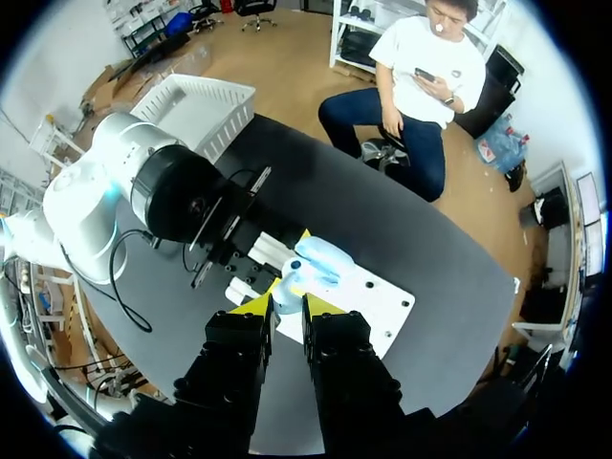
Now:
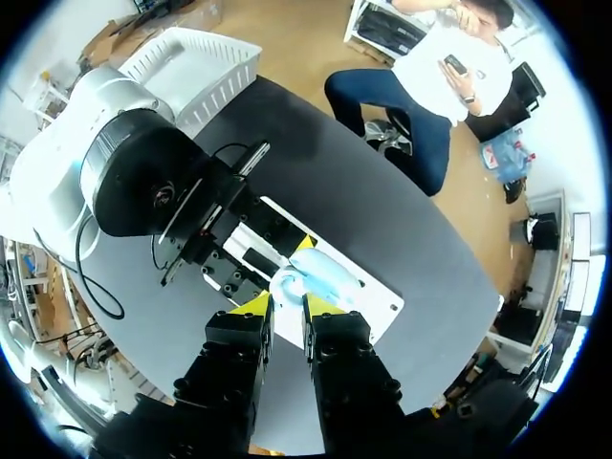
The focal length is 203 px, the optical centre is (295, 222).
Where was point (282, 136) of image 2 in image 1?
[282, 163]
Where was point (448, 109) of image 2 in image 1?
[433, 114]
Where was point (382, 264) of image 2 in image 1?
[388, 264]
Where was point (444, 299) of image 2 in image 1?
[456, 290]
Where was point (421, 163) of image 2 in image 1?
[418, 171]
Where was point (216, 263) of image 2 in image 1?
[238, 261]
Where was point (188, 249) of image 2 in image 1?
[215, 251]
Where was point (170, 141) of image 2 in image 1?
[198, 167]
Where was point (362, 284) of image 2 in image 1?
[371, 285]
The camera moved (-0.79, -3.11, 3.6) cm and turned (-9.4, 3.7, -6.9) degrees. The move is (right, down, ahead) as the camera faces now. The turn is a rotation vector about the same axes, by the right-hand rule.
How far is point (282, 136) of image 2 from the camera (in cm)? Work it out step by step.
Same point in image 1: (282, 163)
Lens distortion: too large to triangulate
Estimated depth ≈ 31.4 cm
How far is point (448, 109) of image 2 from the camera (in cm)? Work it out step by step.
Same point in image 1: (433, 114)
Lens distortion: too large to triangulate
Estimated depth ≈ 56.6 cm
